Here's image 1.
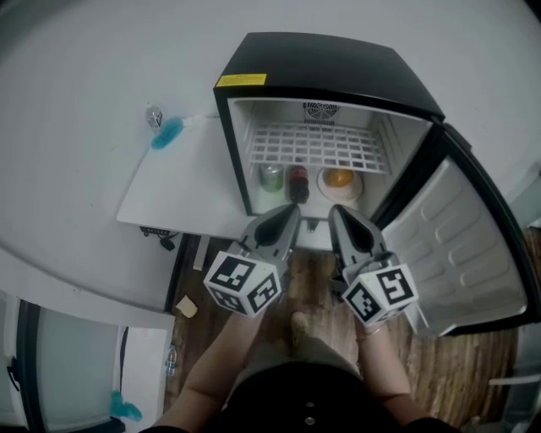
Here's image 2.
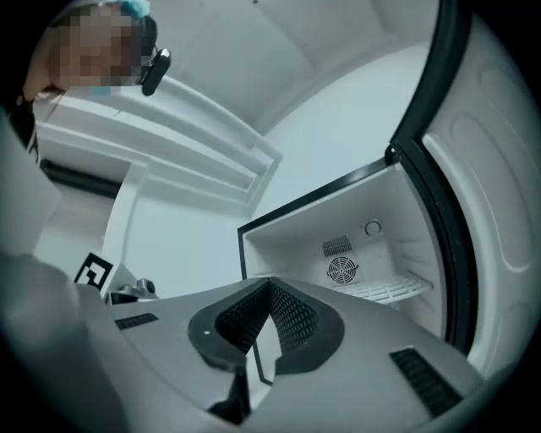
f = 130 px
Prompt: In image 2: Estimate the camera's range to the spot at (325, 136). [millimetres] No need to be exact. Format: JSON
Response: {"value_mm": 818}

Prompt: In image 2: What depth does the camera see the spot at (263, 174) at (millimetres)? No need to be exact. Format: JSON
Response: {"value_mm": 1209}

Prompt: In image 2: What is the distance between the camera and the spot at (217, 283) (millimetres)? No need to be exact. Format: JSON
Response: {"value_mm": 743}

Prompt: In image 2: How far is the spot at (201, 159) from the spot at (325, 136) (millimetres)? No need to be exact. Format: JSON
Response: {"value_mm": 1011}

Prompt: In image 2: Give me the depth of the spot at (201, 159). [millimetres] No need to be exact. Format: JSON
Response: {"value_mm": 948}

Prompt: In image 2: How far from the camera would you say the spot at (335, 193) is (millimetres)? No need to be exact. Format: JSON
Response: {"value_mm": 209}

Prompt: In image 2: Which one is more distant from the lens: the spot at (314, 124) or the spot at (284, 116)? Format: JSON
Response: {"value": "spot at (284, 116)"}

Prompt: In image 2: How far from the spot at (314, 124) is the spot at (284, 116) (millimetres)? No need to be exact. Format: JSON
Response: {"value_mm": 525}

